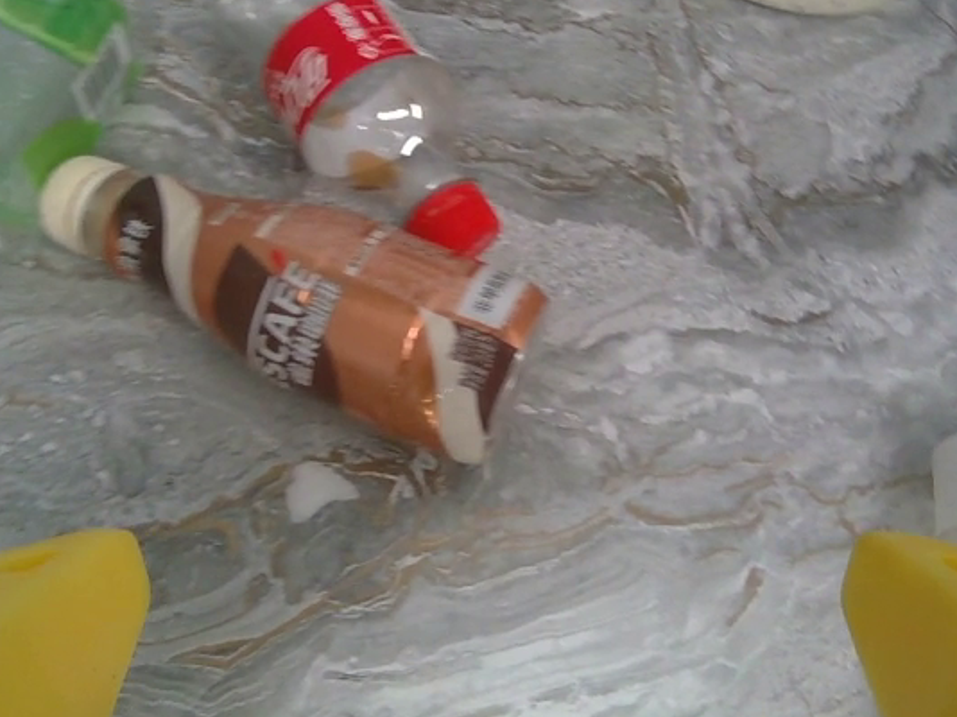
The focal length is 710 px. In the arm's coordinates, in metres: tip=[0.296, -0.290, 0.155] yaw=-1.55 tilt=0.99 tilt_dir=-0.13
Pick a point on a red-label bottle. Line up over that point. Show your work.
Red-label bottle: at (364, 95)
Where the gripper would land: (394, 650)
Offset right in the image ≈ -0.027 m
Offset up in the image ≈ 0.162 m
Image right, in the arm's axes = (cos(yaw), sin(yaw)) = (cos(-1.55), sin(-1.55)) = (0.021, -1.000)
Image up, in the arm's axes = (-sin(yaw), cos(yaw)) = (1.000, 0.021)
Move = offset right × image right + offset up × image up = -0.027 × (0.021, -1.000) + 0.162 × (1.000, 0.021) = (0.161, 0.030) m
New position = tip + move = (0.296, -0.290) + (0.161, 0.030) = (0.457, -0.260) m
Length of the move = √(0.161² + 0.030²) = 0.164 m
Already lined up (within 0.02 m)? 0.164 ≥ 0.02, so no
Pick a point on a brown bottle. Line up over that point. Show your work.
Brown bottle: at (334, 334)
Where the gripper would land: (394, 650)
Offset right in the image ≈ -0.027 m
Offset up in the image ≈ 0.076 m
Image right, in the arm's axes = (cos(yaw), sin(yaw)) = (cos(-1.55), sin(-1.55)) = (0.021, -1.000)
Image up, in the arm's axes = (-sin(yaw), cos(yaw)) = (1.000, 0.021)
Move = offset right × image right + offset up × image up = -0.027 × (0.021, -1.000) + 0.076 × (1.000, 0.021) = (0.075, 0.029) m
New position = tip + move = (0.296, -0.290) + (0.075, 0.029) = (0.371, -0.261) m
Length of the move = √(0.075² + 0.029²) = 0.080 m
Already lined up (within 0.02 m)? 0.080 ≥ 0.02, so no
